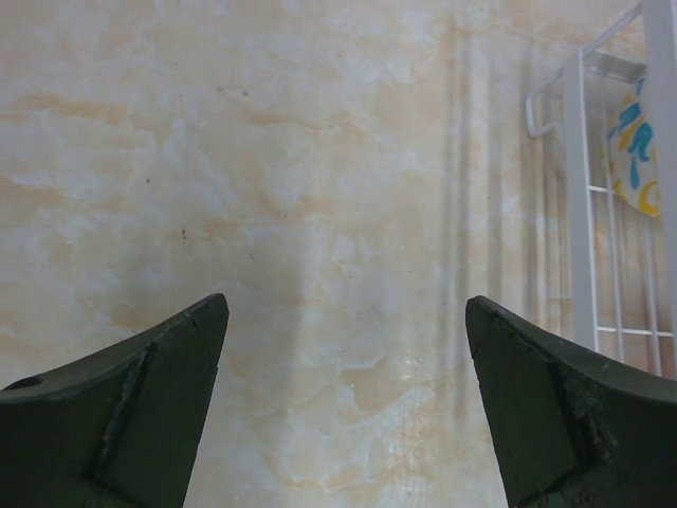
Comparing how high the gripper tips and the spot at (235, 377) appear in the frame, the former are higher.
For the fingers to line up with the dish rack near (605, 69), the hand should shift 167 mm right.
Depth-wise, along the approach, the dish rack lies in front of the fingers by 183 mm.
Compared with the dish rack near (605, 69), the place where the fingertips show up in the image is lower.
